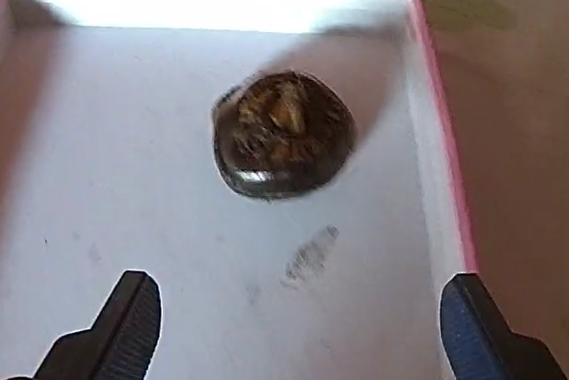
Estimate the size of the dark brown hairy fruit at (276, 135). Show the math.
Physical span ≈ 4.9 cm
Edge pixels: (214, 150), (353, 118)
Span in the image = √((353 - 214)² + (150 - 118)²) = 143 px
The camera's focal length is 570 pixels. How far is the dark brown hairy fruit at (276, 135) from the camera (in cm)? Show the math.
Distance = focal length · physical span / span in the image = 570 · 4.9 / 143 = 19.5 cm
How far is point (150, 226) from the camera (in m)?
0.18
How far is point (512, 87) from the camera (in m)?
0.24
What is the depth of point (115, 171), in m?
0.20
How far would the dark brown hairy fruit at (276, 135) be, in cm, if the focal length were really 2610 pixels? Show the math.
Distance = focal length · physical span / span in the image = 2610 · 4.9 / 143 = 89.4 cm
